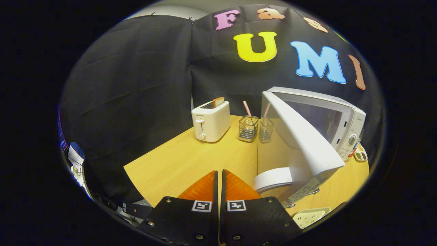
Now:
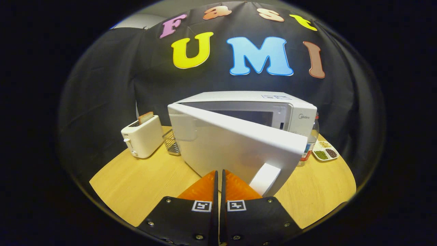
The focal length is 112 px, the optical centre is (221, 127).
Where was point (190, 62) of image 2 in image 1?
[257, 57]
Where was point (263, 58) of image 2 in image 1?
[323, 65]
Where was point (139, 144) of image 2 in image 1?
[213, 126]
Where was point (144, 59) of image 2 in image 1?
[202, 47]
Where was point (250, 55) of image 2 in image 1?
[312, 60]
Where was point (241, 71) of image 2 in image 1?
[305, 73]
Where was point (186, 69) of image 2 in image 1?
[253, 63]
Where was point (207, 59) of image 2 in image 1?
[275, 56]
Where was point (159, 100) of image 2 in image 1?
[220, 89]
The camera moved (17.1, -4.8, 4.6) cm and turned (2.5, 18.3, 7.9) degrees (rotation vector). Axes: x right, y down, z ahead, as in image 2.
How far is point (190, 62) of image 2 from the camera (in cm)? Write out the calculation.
Match in image 1: (257, 57)
Lens distortion: too large to triangulate
Depth ≈ 57.5 cm
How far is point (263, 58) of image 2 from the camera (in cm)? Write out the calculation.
Match in image 1: (323, 65)
Lens distortion: too large to triangulate
Depth ≈ 46.5 cm
